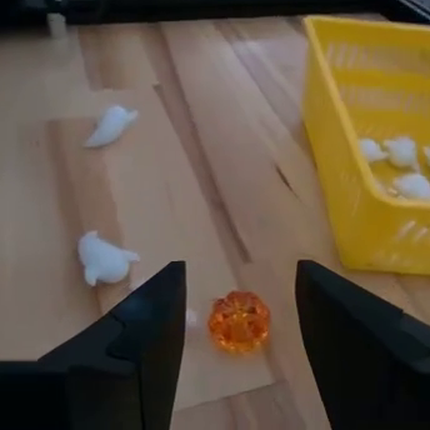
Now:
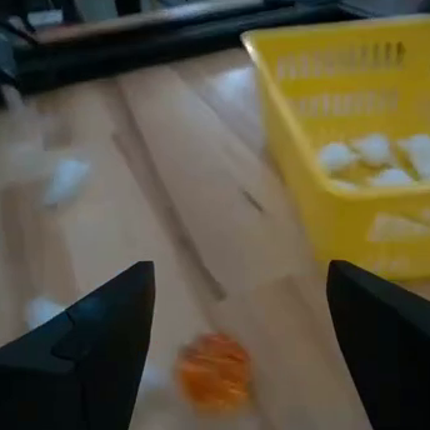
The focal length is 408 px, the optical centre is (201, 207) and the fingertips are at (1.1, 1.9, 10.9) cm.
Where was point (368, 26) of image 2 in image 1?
[421, 31]
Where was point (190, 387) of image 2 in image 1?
[218, 335]
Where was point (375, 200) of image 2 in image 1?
[408, 209]
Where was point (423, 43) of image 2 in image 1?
out of view
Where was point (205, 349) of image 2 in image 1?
[233, 304]
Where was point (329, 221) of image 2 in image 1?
[363, 217]
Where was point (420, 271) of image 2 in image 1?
[422, 271]
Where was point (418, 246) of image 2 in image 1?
[427, 251]
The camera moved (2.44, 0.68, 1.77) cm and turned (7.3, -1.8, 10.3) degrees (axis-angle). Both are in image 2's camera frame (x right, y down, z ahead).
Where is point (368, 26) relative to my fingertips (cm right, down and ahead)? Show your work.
In image 1: (421, 31)
Lens distortion: small
Without the rotation = (421, 31) rotated by (-7.3, 1.8, -10.3) degrees = (397, 52)
Shift in x = 397 - 368 = 29 px
Pixels from centre = 397 - 201 = 196 px
Depth = (focal length * move right - pixels from centre * move ahead) / shift = (408 * 2.44 - 196 * 1.77) / 29 = (995.52 - 346.92) / 29 = 648.6 / 29 = 22.4 cm
Right of the camera ~ 9.3 cm
Down from the camera ~ -10.1 cm
From the fingertips = (right, down, depth) - fingertips = (9.3, -10.1, 22.4) - (1.1, 1.9, 10.9) = (8.2, -12.0, 11.5) cm
Is that point where the fingertips would close? no
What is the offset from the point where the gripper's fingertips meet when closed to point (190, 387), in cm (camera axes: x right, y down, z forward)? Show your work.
In image 1: (218, 335)
Lens distortion: small
Without the rotation = (218, 335) rotated by (-7.3, 1.8, -10.3) degrees = (261, 388)
Shift in x = 261 - 190 = 71 px
Pixels from centre = 261 - 201 = 60 px
Depth = (focal length * move right - pixels from centre * move ahead) / shift = (408 * 2.44 - 60 * 1.77) / 71 = (995.52 - 106.2) / 71 = 889.32 / 71 = 12.5 cm
Right of the camera = (x - centre x) * depth / focal length = (190 - 201) * 12.5 / 408 = -0.3 cm
Down from the camera = (y - centre y) * depth / focal length = (387 - 207) * 12.5 / 408 = 5.5 cm
From the fingertips = (right, down, depth) - fingertips = (-0.3, 5.5, 12.5) - (1.1, 1.9, 10.9) = (-1.4, 3.6, 1.6) cm
Is that point where the fingertips would close? no
